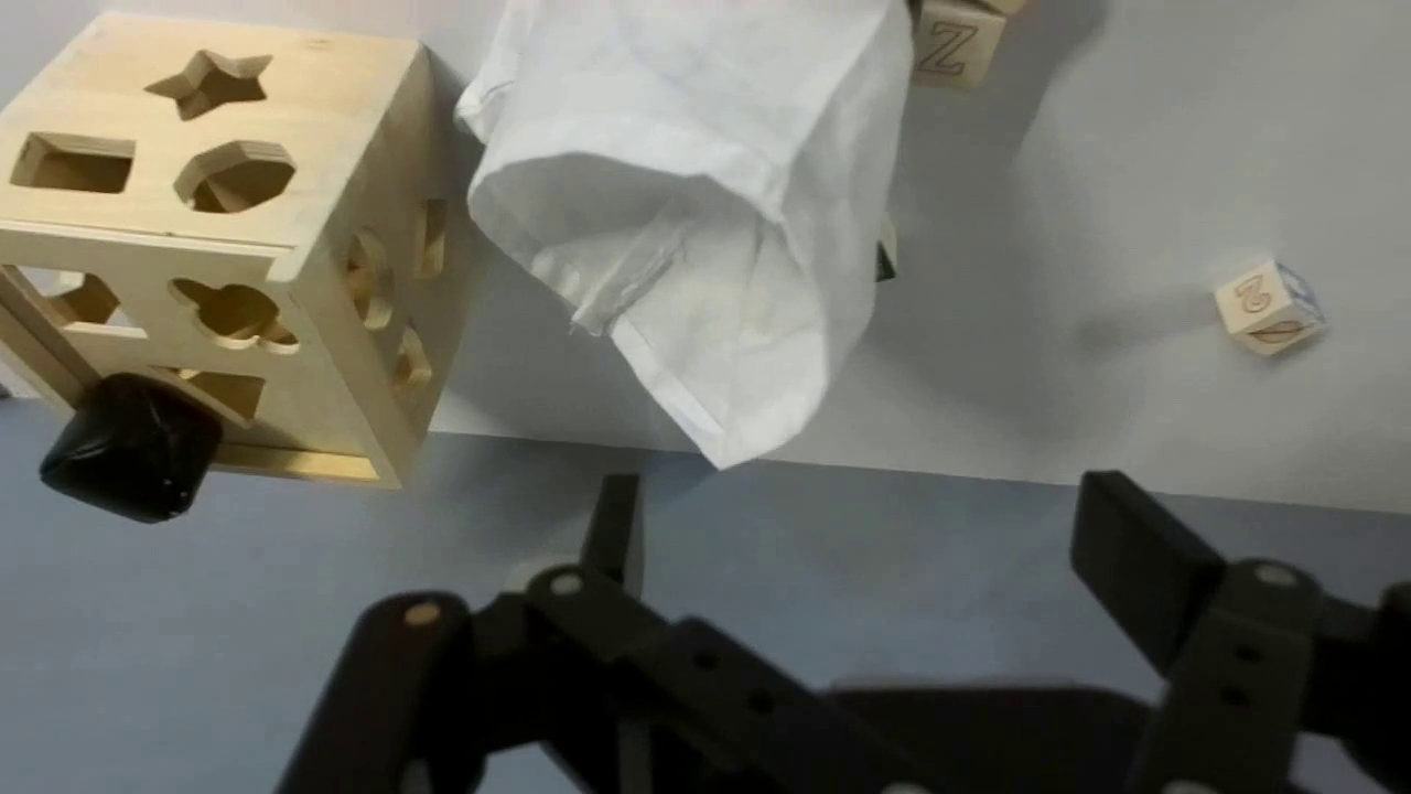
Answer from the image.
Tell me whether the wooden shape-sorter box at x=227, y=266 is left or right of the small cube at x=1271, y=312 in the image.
Left.
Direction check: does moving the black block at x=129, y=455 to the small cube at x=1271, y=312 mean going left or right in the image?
Right.
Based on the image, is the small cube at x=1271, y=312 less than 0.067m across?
Yes.
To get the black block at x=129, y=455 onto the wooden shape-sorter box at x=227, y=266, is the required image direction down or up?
Up.
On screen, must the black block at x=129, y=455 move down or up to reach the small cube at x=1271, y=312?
Up.
